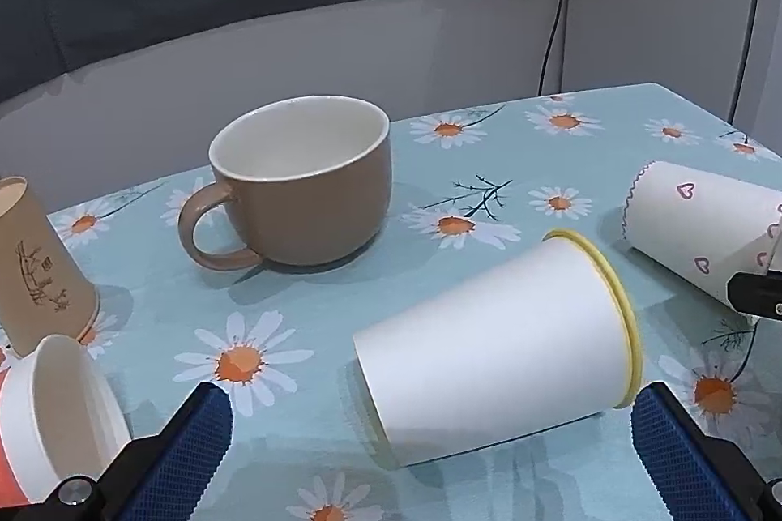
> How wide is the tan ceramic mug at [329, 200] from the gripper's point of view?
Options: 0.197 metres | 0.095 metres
0.095 metres
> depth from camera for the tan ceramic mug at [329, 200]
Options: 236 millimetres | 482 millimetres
236 millimetres
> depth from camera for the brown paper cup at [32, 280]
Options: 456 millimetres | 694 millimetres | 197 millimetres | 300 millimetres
197 millimetres
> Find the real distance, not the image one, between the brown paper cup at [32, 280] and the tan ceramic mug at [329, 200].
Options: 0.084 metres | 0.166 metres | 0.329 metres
0.166 metres
